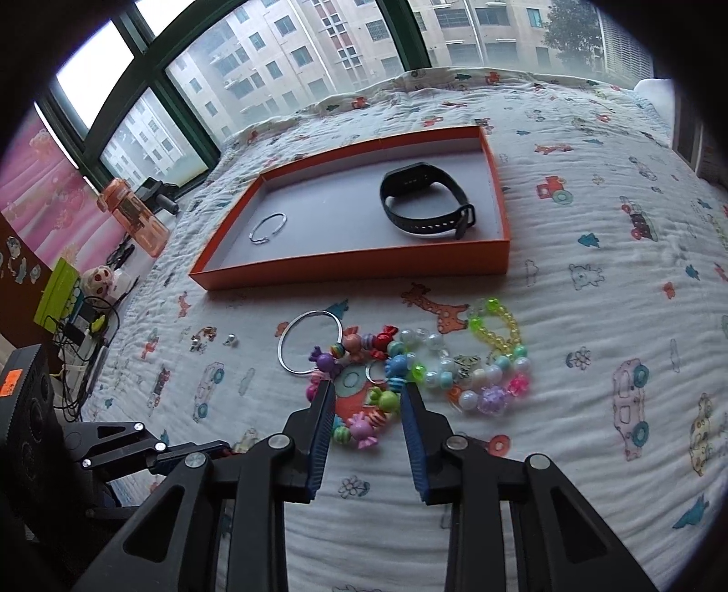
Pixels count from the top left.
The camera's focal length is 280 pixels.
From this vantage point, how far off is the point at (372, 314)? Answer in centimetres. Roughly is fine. Maybe 18 centimetres.
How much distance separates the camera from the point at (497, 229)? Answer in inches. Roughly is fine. It's 7 inches away.
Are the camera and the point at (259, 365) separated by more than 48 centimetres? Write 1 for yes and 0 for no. 0
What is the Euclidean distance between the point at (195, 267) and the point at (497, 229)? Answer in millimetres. Just about 298 millimetres.
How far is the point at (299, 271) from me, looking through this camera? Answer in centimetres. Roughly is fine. Depth: 21 centimetres.
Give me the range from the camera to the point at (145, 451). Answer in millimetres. Around 120 millimetres.
